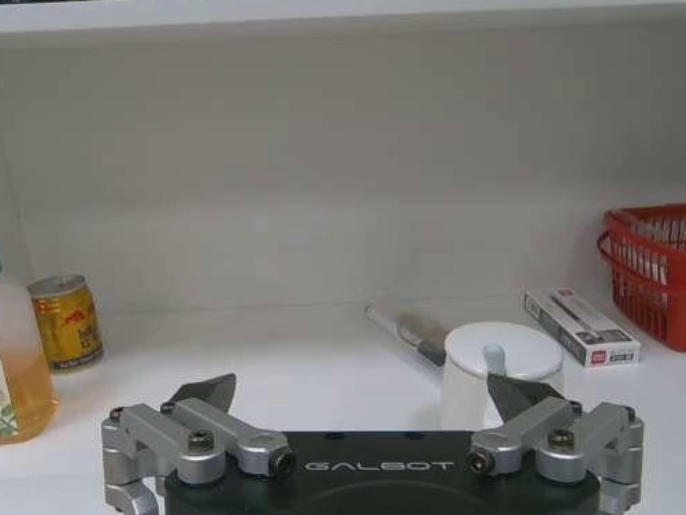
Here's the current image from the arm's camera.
camera to the spot at (69, 508) distance pls
Report lengths in inches.
14.8 inches.
Camera-wise, the spot at (102, 275) or the small box at (579, 325), which is closer?
The small box at (579, 325).
Report the depth value at the pen at (401, 328). Report lengths in inches.
23.9 inches.
depth from camera for the can at (66, 322)
Report lengths in inches.
21.6 inches.
